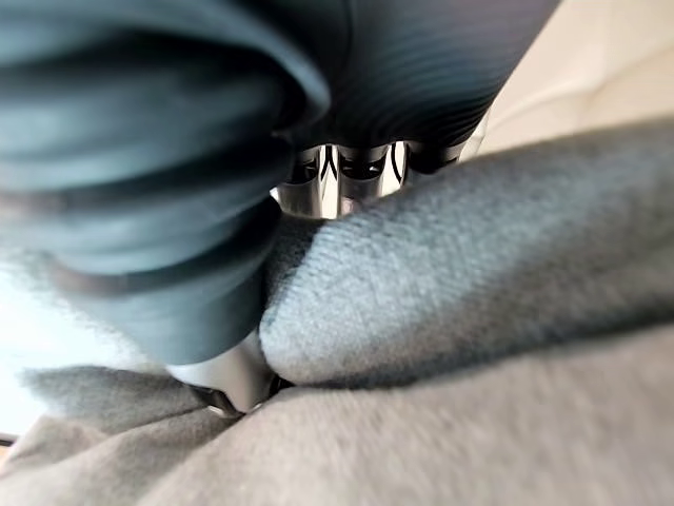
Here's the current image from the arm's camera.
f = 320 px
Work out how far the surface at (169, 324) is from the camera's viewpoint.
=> Its depth is about 5.1 cm.
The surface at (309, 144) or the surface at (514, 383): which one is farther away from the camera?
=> The surface at (309, 144) is the more distant one.
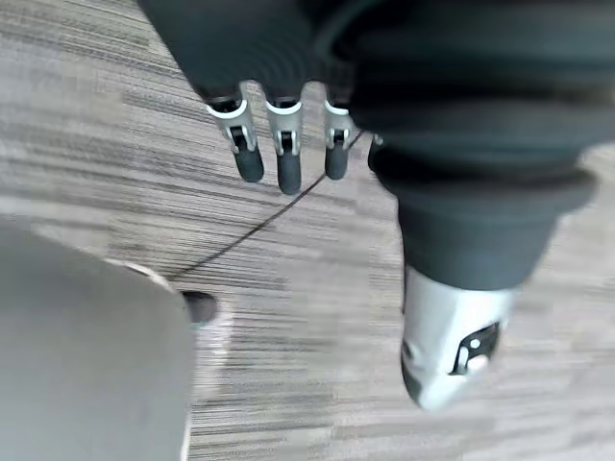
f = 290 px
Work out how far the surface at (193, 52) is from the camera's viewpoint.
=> Its depth is about 6.8 cm.
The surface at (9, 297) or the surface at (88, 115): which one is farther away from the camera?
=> The surface at (88, 115) is the more distant one.
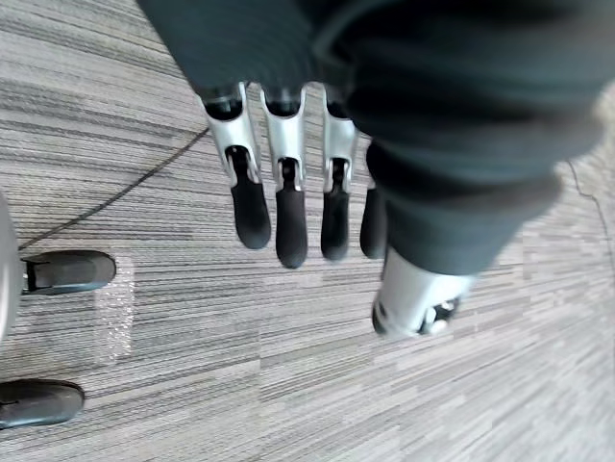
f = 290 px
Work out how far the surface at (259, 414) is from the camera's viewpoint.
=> Its depth is about 67.3 cm.
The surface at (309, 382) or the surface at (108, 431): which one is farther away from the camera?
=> The surface at (309, 382) is the more distant one.
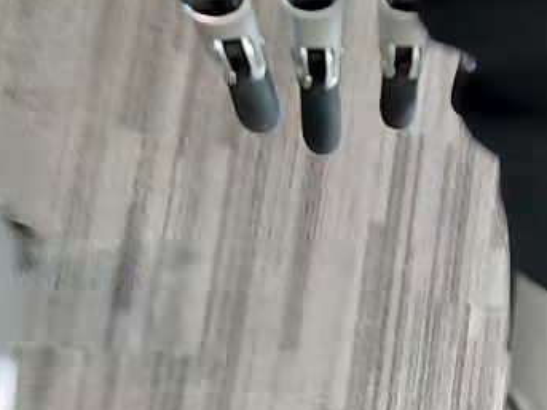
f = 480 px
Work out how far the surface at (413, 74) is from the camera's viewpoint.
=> Its depth is about 15.7 cm.
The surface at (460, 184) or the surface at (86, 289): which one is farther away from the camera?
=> The surface at (460, 184) is the more distant one.
